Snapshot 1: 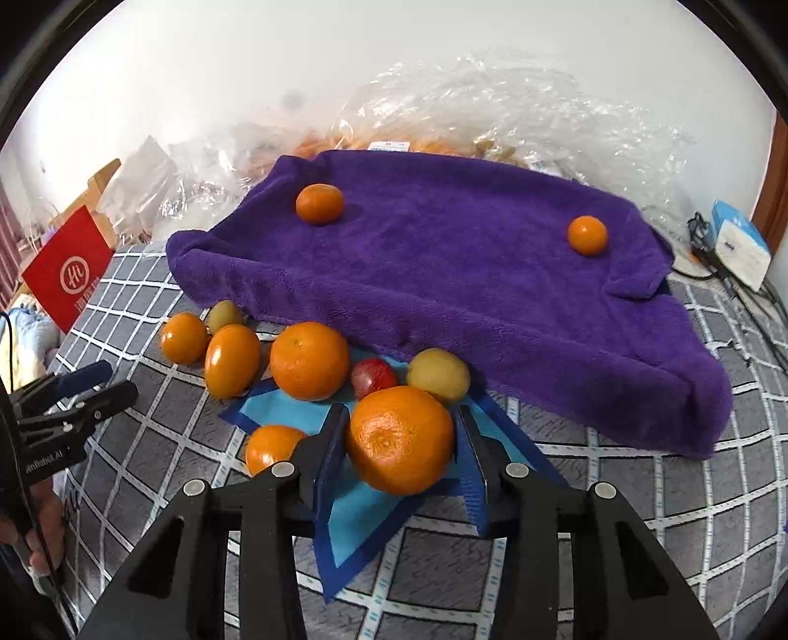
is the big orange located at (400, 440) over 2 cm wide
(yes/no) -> yes
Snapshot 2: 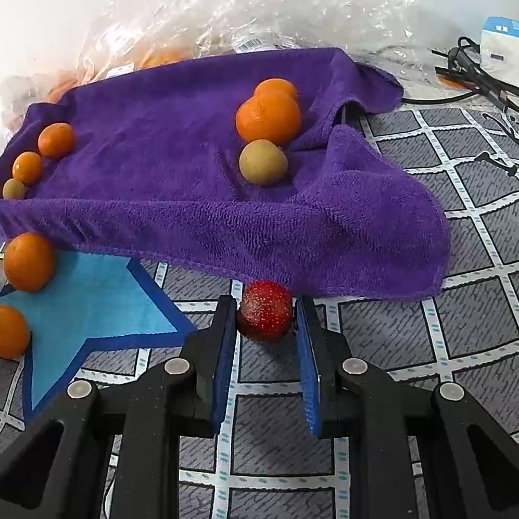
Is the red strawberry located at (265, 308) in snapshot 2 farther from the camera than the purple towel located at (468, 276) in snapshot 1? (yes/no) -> no
